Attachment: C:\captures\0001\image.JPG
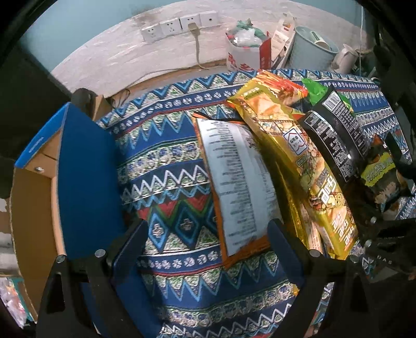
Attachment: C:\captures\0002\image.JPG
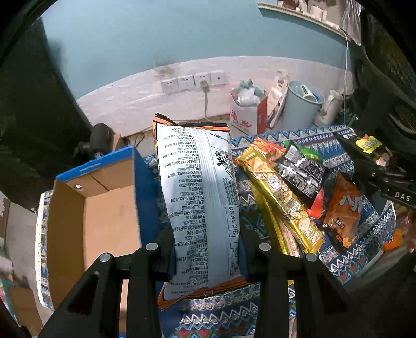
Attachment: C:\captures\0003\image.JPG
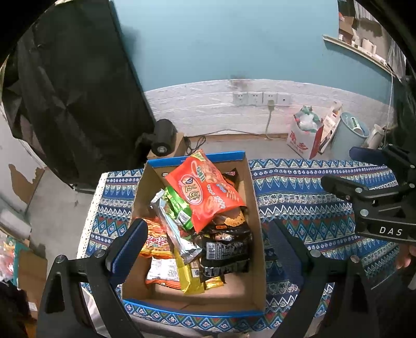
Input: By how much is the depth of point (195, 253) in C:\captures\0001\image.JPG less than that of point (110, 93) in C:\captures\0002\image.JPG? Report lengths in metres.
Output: 0.485 metres
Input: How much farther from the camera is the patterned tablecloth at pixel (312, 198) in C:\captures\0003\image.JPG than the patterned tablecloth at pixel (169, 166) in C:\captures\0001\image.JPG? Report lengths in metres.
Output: 0.161 metres
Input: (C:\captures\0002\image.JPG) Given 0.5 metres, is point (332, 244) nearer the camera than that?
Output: Yes
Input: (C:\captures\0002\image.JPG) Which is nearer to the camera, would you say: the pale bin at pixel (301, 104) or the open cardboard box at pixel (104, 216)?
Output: The open cardboard box
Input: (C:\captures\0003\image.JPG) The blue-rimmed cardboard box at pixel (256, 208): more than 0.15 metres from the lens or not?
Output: Yes
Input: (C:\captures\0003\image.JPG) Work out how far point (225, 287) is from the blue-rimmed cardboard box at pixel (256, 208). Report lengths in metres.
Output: 0.179 metres
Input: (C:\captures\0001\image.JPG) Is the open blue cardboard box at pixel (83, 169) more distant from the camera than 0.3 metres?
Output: No
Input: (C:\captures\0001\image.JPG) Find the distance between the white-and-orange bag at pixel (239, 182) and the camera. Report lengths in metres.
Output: 0.135 metres
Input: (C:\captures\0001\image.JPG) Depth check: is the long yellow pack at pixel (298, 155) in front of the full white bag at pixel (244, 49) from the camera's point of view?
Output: Yes
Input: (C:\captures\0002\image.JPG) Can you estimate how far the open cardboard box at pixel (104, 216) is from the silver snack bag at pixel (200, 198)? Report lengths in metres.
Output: 0.321 metres
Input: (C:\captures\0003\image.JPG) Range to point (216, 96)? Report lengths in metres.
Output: 0.809 metres
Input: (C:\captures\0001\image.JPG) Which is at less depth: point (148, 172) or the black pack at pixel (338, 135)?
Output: The black pack at pixel (338, 135)
